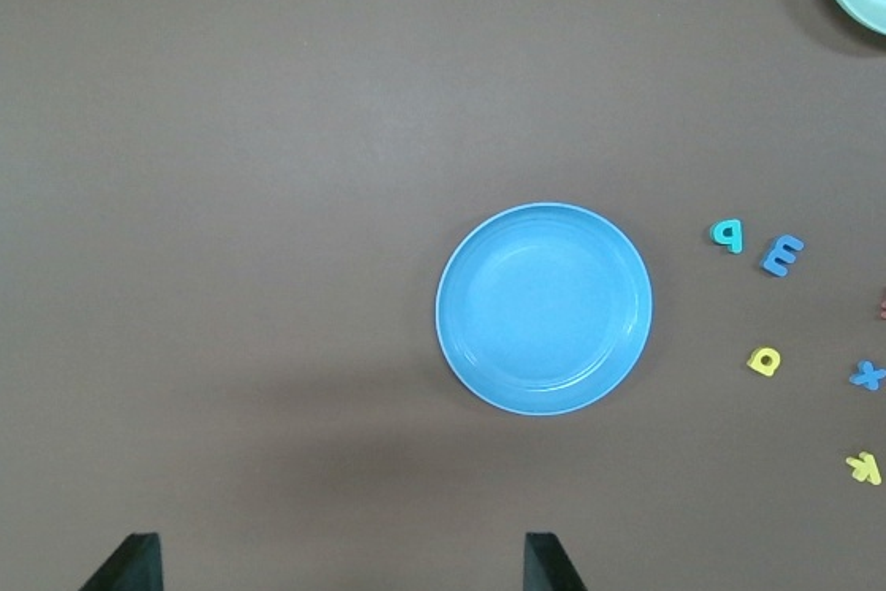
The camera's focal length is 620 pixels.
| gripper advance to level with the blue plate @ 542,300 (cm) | 41.6 |
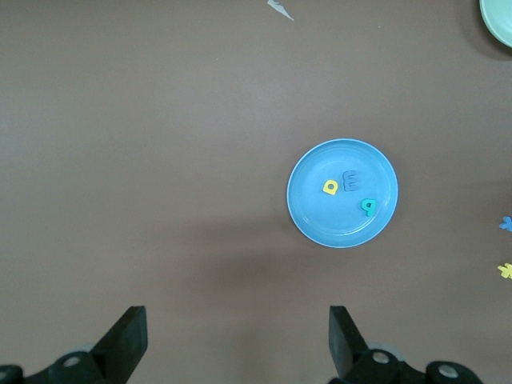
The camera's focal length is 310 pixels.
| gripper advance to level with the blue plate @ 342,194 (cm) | 40.7 |
